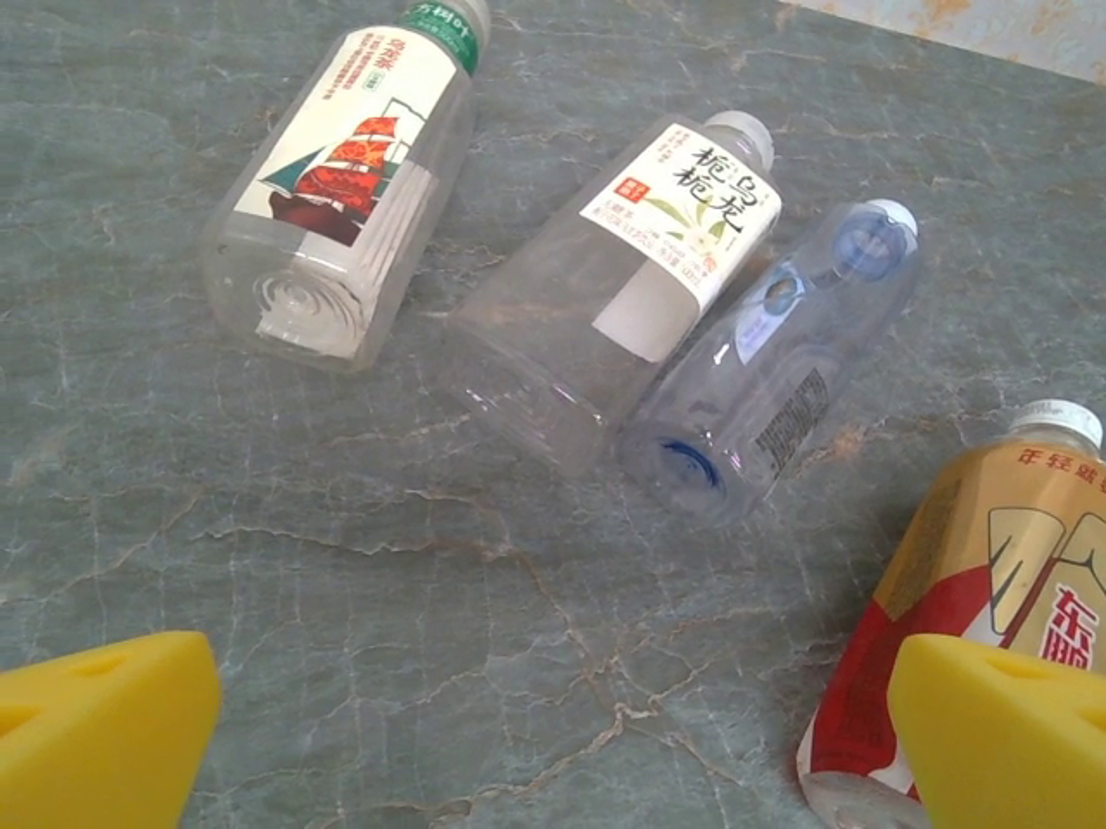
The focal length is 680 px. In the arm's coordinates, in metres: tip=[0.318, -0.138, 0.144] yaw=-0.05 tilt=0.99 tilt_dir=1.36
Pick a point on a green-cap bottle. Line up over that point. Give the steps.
Green-cap bottle: at (346, 182)
Spot straight below the gripper: (453, 743)
Offset right in the image ≈ -0.052 m
Offset up in the image ≈ 0.157 m
Image right, in the arm's axes = (cos(yaw), sin(yaw)) = (cos(-0.05), sin(-0.05)) = (0.999, -0.050)
Image up, in the arm's axes = (-sin(yaw), cos(yaw)) = (0.050, 0.999)
Move = offset right · image right + offset up · image up = -0.052 · (0.999, -0.050) + 0.157 · (0.050, 0.999) = (-0.044, 0.159) m
Goal = tip + move = (0.318, -0.138) + (-0.044, 0.159) = (0.274, 0.021) m
Length of the move = √((-0.044)² + 0.159²) = 0.165 m
Already lined up (within 0.02 m)? 0.165 ≥ 0.02, so no
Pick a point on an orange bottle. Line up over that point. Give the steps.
Orange bottle: at (968, 553)
Spot straight below the gripper: (453, 743)
Offset right in the image ≈ 0.155 m
Offset up in the image ≈ 0.053 m
Image right, in the arm's axes = (cos(yaw), sin(yaw)) = (cos(-0.05), sin(-0.05)) = (0.999, -0.050)
Image up, in the arm's axes = (-sin(yaw), cos(yaw)) = (0.050, 0.999)
Move = offset right · image right + offset up · image up = 0.155 · (0.999, -0.050) + 0.053 · (0.050, 0.999) = (0.157, 0.045) m
Goal = tip + move = (0.318, -0.138) + (0.157, 0.045) = (0.475, -0.093) m
Length of the move = √(0.157² + 0.045²) = 0.163 m
Already lined up (within 0.02 m)? 0.163 ≥ 0.02, so no
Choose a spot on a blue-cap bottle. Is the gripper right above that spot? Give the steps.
Blue-cap bottle: at (787, 363)
Spot straight below the gripper: (453, 743)
Offset right in the image ≈ 0.106 m
Offset up in the image ≈ 0.121 m
Image right, in the arm's axes = (cos(yaw), sin(yaw)) = (cos(-0.05), sin(-0.05)) = (0.999, -0.050)
Image up, in the arm's axes = (-sin(yaw), cos(yaw)) = (0.050, 0.999)
Move = offset right · image right + offset up · image up = 0.106 · (0.999, -0.050) + 0.121 · (0.050, 0.999) = (0.112, 0.116) m
Goal = tip + move = (0.318, -0.138) + (0.112, 0.116) = (0.430, -0.022) m
Length of the move = √(0.112² + 0.116²) = 0.161 m
Lined up (within 0.02 m)? 0.161 ≥ 0.02, so no
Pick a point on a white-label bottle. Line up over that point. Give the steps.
White-label bottle: at (643, 259)
Spot straight below the gripper: (453, 743)
Offset right in the image ≈ 0.053 m
Offset up in the image ≈ 0.157 m
Image right, in the arm's axes = (cos(yaw), sin(yaw)) = (cos(-0.05), sin(-0.05)) = (0.999, -0.050)
Image up, in the arm's axes = (-sin(yaw), cos(yaw)) = (0.050, 0.999)
Move = offset right · image right + offset up · image up = 0.053 · (0.999, -0.050) + 0.157 · (0.050, 0.999) = (0.061, 0.154) m
Goal = tip + move = (0.318, -0.138) + (0.061, 0.154) = (0.379, 0.016) m
Length of the move = √(0.061² + 0.154²) = 0.166 m
Already lined up (within 0.02 m)? 0.166 ≥ 0.02, so no
